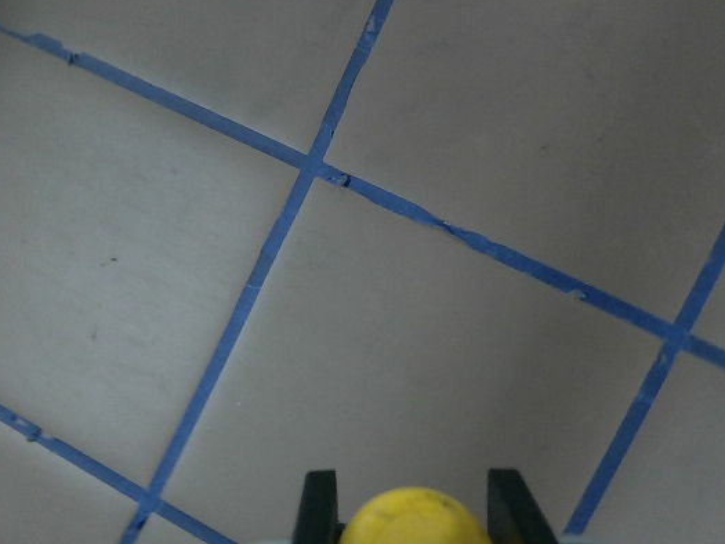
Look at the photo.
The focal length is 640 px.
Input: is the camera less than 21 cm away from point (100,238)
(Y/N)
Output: N
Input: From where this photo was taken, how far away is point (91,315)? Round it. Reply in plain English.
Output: The camera is 43 cm from point (91,315).
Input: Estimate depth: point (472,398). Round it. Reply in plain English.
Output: Its depth is about 38 cm.
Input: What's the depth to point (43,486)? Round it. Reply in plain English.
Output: I'd estimate 43 cm.
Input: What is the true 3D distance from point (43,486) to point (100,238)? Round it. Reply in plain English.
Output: About 17 cm, straight-line.
